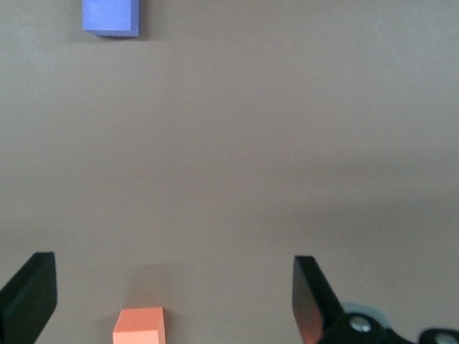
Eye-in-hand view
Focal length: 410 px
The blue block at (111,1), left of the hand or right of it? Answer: left
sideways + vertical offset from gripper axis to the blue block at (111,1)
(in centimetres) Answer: 9.9 centimetres left, 16.1 centimetres up
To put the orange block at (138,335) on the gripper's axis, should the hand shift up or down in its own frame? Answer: down
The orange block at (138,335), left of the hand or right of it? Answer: left
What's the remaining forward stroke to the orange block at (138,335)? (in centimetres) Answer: approximately 33.4 centimetres
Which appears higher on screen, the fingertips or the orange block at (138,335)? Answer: the fingertips
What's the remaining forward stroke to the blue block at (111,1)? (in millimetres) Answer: approximately 345 millimetres
